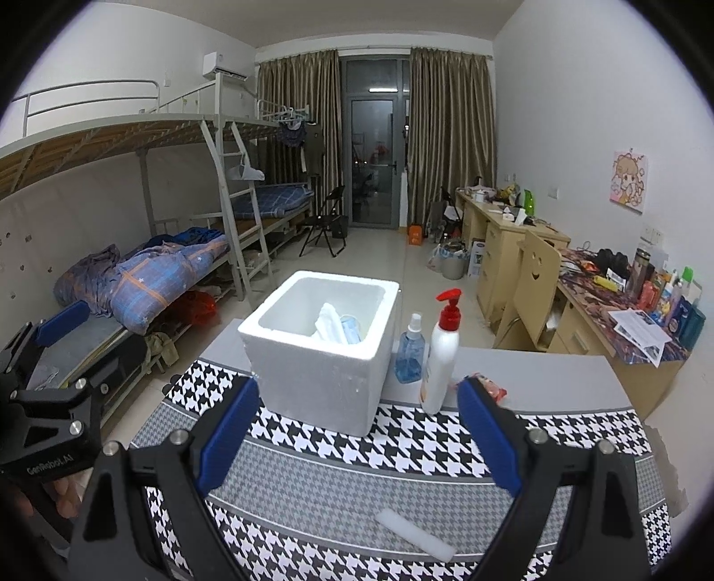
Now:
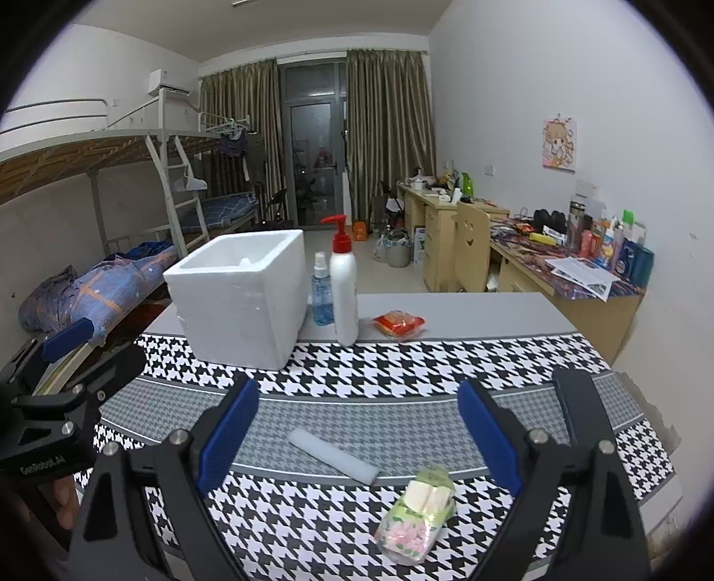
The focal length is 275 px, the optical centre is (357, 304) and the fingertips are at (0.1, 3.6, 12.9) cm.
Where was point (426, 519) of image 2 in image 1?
out of view
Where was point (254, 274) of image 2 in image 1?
[361, 361]
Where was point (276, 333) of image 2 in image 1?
[369, 407]
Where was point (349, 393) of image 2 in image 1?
[433, 471]
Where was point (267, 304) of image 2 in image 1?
[368, 388]
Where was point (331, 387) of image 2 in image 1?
[416, 462]
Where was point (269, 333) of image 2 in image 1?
[363, 411]
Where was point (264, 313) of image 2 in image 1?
[363, 395]
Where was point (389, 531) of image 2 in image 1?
out of view
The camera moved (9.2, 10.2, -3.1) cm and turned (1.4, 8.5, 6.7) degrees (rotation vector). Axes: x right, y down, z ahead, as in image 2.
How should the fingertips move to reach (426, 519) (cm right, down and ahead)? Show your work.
In image 1: out of view, so can't triangulate
Depth ≈ 17.1 cm
Right of the camera ≈ 5.7 cm
Down from the camera ≈ 17.8 cm
From the fingertips = (right, down, depth) - fingertips = (5.7, 17.8, 17.1) - (0.1, 3.6, 12.9) = (5.6, 14.2, 4.2) cm
Between the fingers? no
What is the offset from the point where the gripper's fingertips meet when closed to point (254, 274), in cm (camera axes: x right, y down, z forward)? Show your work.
In image 1: (361, 361)
Lens distortion: small
With the camera's turn undone = (361, 361) rotated by (-1.4, -8.5, -6.7) degrees = (327, 370)
Shift in y = 370 - 274 = 96 px
Pixels from centre = 370 - 304 = 66 px
Depth = (focal length * move down - pixels from centre * move ahead) / shift = (275 * 10.2 - 66 * (-3.1)) / 96 = (2805 - (-204.6)) / 96 = 3009.6 / 96 = 31.3 cm
Right of the camera ≈ -12.3 cm
Down from the camera ≈ -3.7 cm
From the fingertips = (right, down, depth) - fingertips = (-12.3, -3.7, 31.3) - (0.1, 3.6, 12.9) = (-12.4, -7.3, 18.4) cm
Between the fingers? no
